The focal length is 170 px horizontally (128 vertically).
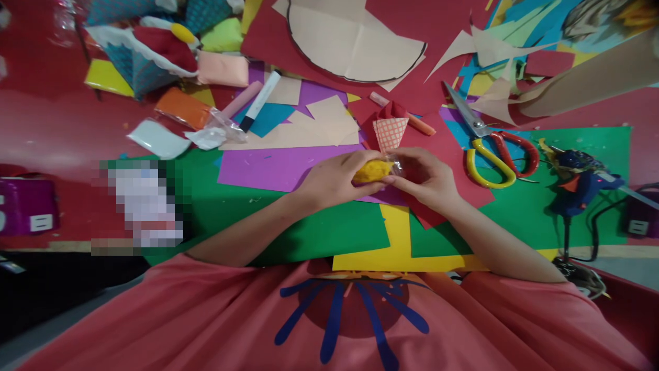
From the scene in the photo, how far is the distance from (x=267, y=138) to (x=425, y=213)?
0.289 meters

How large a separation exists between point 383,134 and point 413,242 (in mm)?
225

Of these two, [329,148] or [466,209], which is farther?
[329,148]

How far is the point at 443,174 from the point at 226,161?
0.305 metres

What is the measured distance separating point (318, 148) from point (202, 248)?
23.3 cm

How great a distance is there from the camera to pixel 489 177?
0.228 meters

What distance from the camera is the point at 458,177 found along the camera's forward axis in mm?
232

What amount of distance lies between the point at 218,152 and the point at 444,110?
0.359 m

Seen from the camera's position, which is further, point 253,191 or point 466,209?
point 253,191

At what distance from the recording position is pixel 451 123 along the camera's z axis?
0.230 meters

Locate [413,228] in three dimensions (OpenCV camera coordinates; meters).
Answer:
(0.136, 0.091, 0.246)

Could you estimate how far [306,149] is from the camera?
0.866ft

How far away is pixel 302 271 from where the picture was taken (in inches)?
10.36

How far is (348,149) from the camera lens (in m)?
0.253

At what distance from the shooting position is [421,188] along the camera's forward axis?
178 mm

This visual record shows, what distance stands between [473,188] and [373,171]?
18.2 cm

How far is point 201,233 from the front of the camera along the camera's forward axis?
0.300 meters

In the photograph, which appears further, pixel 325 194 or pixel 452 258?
pixel 452 258

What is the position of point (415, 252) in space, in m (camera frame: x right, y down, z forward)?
(0.143, 0.146, 0.252)

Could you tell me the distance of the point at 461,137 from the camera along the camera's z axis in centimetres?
22.8

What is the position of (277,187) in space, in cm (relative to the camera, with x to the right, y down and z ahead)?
(-7.5, 0.4, 27.2)
